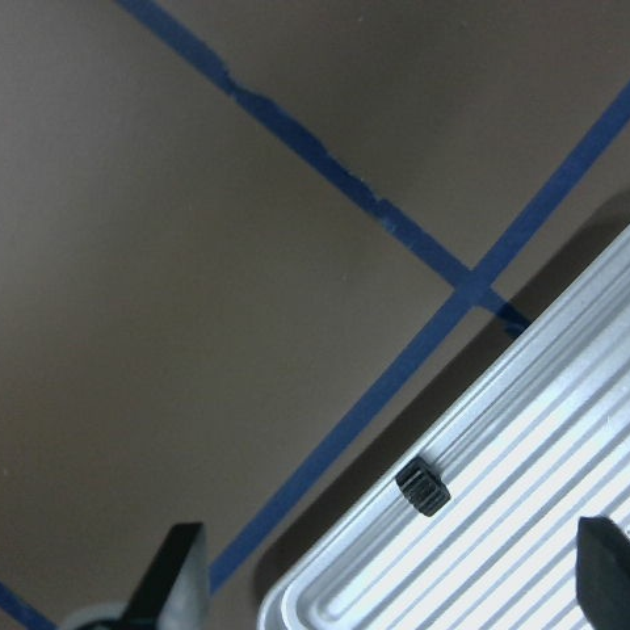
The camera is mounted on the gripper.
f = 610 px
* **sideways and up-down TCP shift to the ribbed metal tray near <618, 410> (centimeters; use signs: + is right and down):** (10.3, -0.7)
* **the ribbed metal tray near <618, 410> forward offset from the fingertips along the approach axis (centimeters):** 9.7
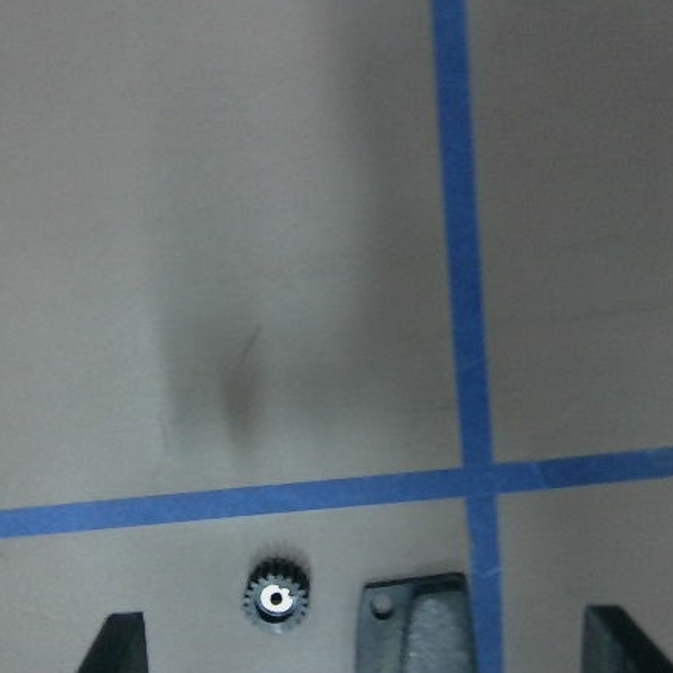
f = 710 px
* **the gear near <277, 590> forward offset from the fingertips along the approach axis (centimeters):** 7.4
